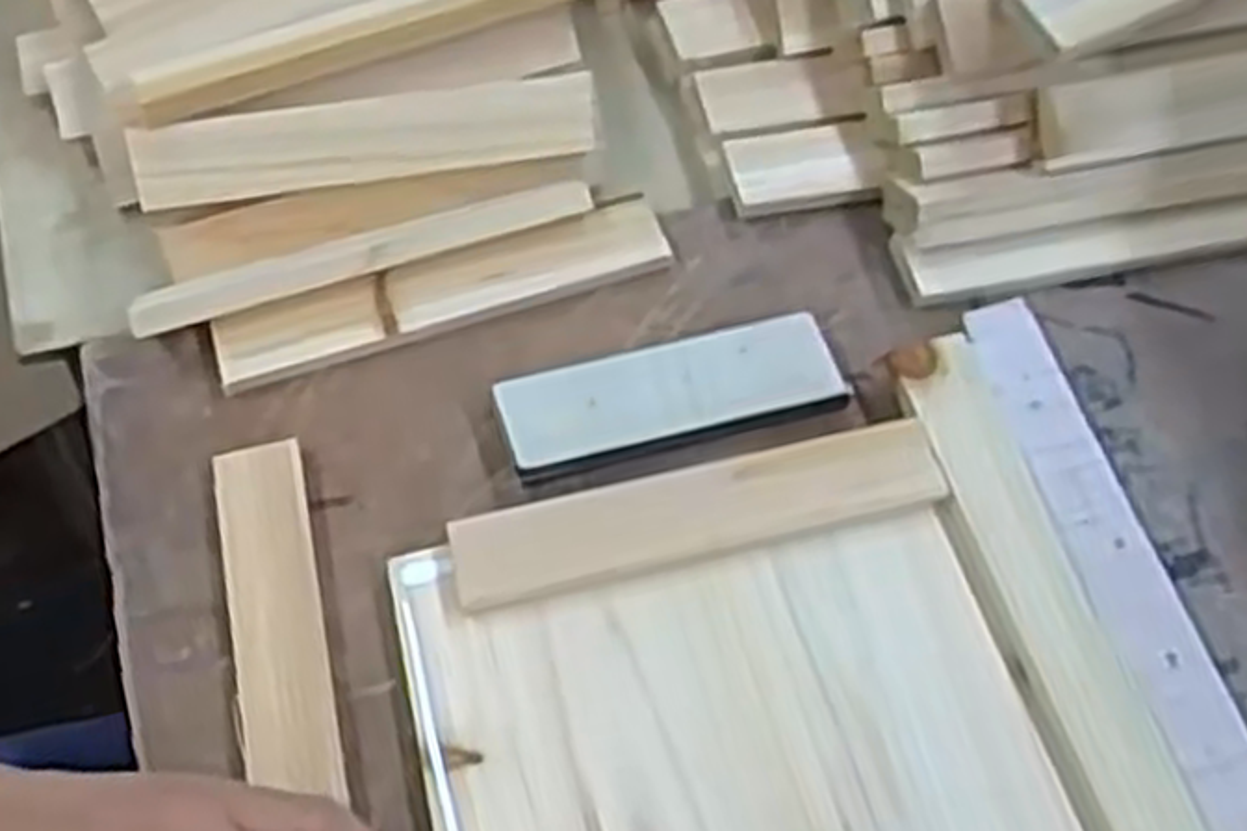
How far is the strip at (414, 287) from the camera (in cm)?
47.1
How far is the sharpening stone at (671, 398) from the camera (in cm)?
45.9
